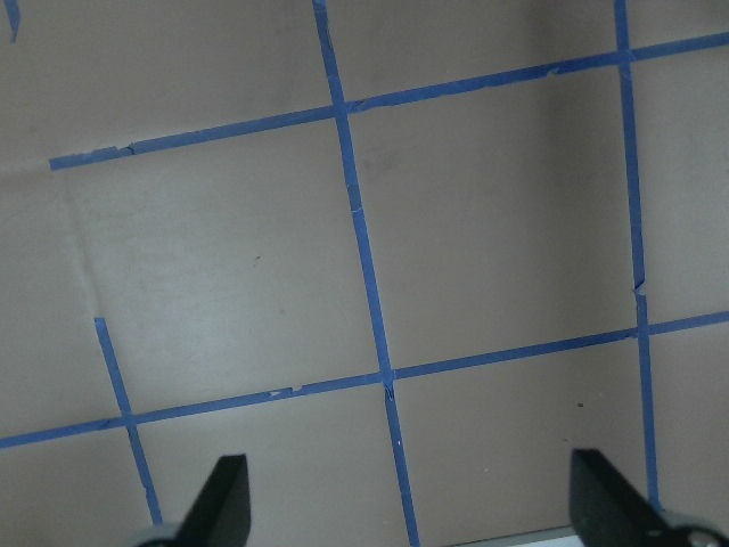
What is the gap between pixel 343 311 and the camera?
47.9 cm

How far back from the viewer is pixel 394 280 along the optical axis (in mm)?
473

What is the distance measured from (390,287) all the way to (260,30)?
0.786 feet

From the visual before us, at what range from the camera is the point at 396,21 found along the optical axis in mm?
427

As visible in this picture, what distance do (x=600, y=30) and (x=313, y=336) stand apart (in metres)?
0.35

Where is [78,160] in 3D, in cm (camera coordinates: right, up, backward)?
(-24.4, 9.6, -44.7)

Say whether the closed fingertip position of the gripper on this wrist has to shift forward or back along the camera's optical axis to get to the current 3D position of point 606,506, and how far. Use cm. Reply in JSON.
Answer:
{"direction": "back", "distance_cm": 3.7}

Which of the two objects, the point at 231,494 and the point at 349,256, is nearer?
the point at 231,494

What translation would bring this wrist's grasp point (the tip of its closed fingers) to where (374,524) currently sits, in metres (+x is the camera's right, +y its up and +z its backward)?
(-0.005, -0.192, -0.367)

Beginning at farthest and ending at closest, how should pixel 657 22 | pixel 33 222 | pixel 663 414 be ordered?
pixel 663 414, pixel 33 222, pixel 657 22

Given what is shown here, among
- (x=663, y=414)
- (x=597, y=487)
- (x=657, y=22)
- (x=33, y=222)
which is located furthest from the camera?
(x=663, y=414)

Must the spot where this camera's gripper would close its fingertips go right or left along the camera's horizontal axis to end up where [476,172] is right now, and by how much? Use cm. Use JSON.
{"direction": "right", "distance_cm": 8.2}

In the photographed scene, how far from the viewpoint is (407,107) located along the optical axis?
441mm

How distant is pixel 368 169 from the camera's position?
452 millimetres

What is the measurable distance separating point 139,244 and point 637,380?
471 mm

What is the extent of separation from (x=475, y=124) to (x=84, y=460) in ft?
1.57

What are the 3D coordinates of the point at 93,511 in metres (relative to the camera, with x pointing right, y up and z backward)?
(-0.269, -0.235, -0.521)

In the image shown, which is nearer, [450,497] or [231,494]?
[231,494]

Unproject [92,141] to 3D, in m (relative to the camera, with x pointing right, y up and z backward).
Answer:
(-0.230, 0.111, -0.444)

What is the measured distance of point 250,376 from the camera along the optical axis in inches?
19.35

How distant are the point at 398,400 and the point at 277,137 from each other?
262 millimetres

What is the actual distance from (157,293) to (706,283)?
0.49 meters

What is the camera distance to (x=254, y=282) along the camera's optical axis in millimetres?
472

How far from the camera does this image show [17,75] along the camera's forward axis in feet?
1.42

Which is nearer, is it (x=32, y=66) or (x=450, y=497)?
(x=32, y=66)

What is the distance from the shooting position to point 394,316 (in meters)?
0.48

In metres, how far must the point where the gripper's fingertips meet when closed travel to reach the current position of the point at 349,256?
0.32
